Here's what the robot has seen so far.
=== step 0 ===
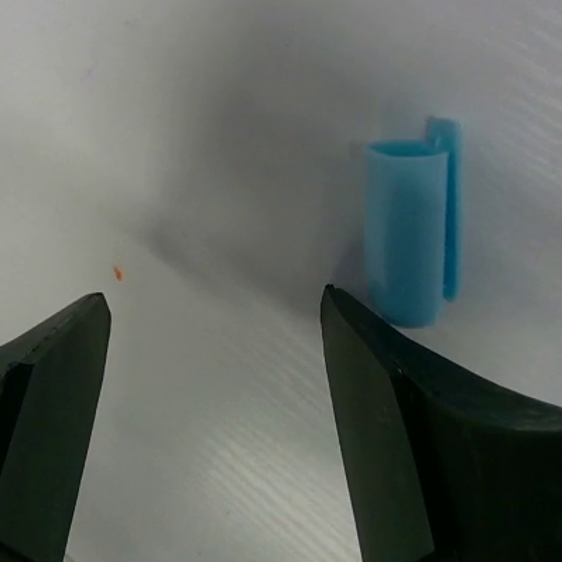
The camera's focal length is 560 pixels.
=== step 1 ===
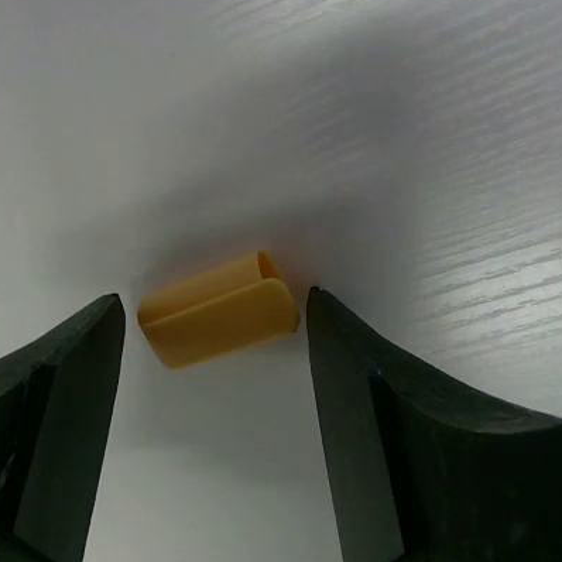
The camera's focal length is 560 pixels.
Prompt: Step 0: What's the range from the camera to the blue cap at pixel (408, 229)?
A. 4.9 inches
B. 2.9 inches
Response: A

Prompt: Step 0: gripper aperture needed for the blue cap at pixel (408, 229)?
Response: 0.9 inches

